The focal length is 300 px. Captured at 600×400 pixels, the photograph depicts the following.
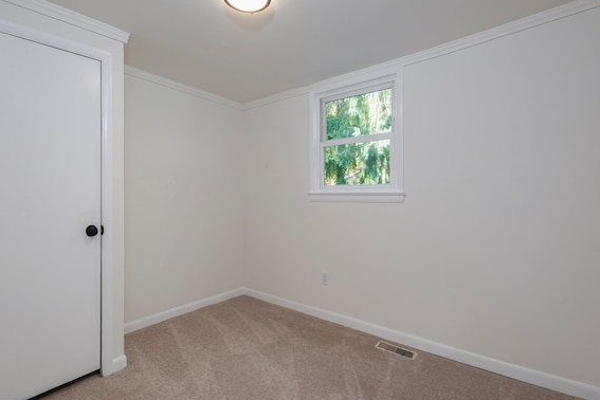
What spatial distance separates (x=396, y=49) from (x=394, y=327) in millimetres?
2365

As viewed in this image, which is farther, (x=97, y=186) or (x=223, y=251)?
(x=223, y=251)

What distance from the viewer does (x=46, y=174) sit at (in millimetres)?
1821

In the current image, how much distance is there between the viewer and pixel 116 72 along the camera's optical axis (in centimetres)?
212

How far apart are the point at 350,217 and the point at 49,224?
2.37 meters

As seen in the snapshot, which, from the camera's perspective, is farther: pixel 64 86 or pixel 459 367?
pixel 459 367

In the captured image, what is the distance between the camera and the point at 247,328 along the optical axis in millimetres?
2844

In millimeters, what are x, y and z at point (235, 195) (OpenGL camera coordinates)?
(-832, 63, -3770)

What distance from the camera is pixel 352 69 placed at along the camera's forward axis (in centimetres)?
283

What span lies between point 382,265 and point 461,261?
2.10 ft

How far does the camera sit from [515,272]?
216 cm

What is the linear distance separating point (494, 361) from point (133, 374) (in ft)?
8.50

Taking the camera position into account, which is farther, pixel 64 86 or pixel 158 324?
pixel 158 324

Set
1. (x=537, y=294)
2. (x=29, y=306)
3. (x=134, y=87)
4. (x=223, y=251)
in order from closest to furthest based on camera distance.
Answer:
(x=29, y=306), (x=537, y=294), (x=134, y=87), (x=223, y=251)

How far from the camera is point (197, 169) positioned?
3.32 metres

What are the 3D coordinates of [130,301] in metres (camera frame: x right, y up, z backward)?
(-1.60, -0.95, -2.74)

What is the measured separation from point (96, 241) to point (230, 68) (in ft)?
6.04

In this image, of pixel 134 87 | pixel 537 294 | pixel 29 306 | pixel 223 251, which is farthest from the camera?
pixel 223 251

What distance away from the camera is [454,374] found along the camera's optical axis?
2181 millimetres

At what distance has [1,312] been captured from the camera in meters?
1.67

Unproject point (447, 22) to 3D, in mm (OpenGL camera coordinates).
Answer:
(1008, 1222, -2093)

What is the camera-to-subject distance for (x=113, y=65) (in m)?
2.10

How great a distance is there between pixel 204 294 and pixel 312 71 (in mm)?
2687
